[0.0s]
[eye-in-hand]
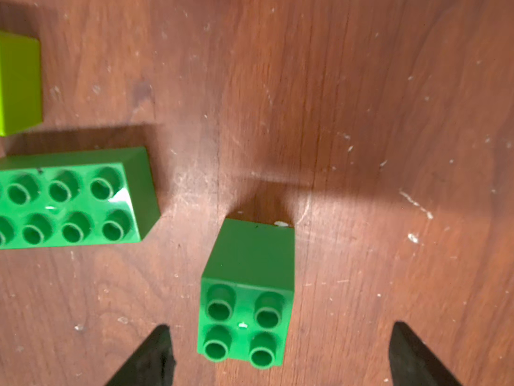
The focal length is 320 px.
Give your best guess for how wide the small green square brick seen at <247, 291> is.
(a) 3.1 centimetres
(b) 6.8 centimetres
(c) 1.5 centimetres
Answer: a
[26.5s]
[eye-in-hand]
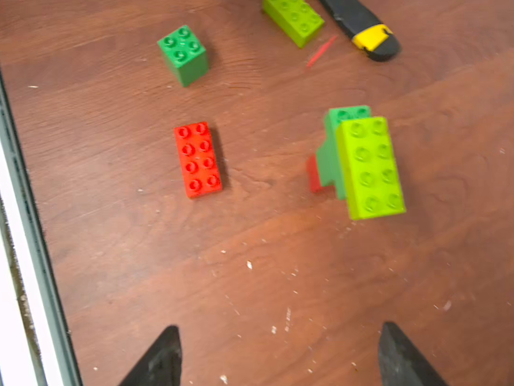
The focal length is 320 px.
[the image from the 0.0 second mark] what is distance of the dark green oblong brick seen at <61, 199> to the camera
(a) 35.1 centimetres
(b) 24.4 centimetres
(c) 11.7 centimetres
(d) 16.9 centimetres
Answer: c
